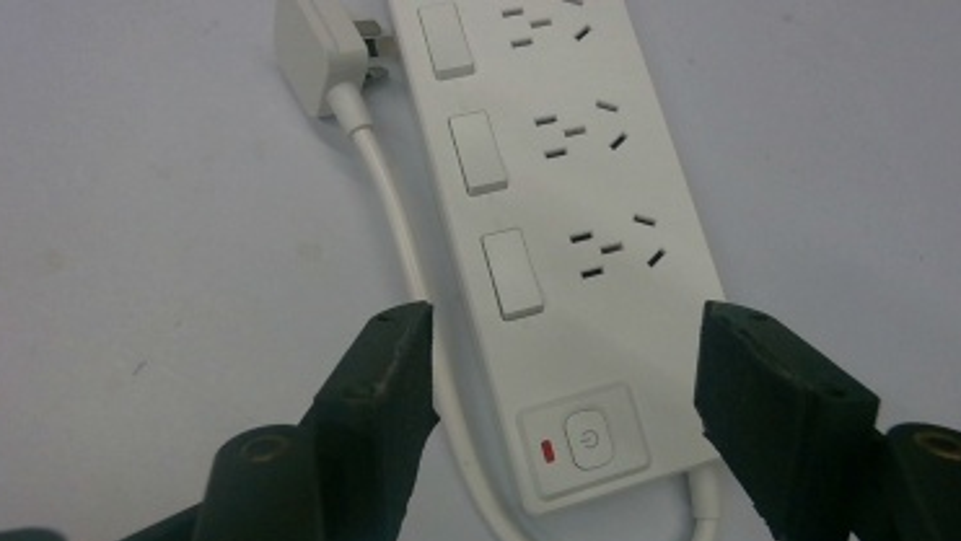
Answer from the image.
Not the length, the width: how wide is the round power button (centimeters)? -> 1.3
What distance is the white plug from the camera at (centimeters)? -> 18.4
How far away from the viewer does the small red indicator sit (centimeters)? -> 17.6
